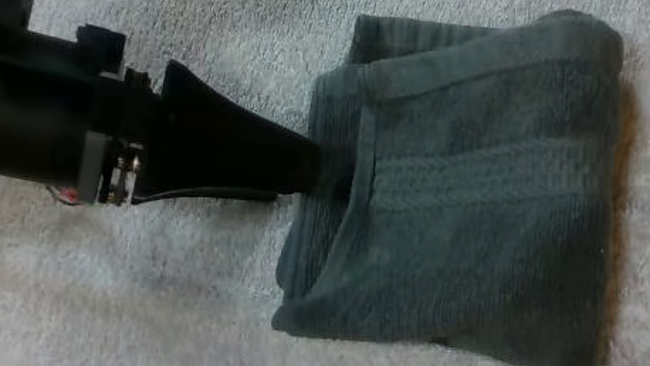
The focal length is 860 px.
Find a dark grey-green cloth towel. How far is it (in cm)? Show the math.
Position in the image: (452, 226)
Edge pixels: (433, 340), (479, 29)
Size in pixels = sqrt((479 - 433)^2 + (340 - 29)^2) = 314 px
Real size ≈ 14.7 cm
Distance = focal length * real size / size in pixels = 860 * 14.7 / 314 = 40.3 cm
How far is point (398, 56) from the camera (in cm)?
42.0
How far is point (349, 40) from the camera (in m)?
0.437
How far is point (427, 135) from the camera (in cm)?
40.1
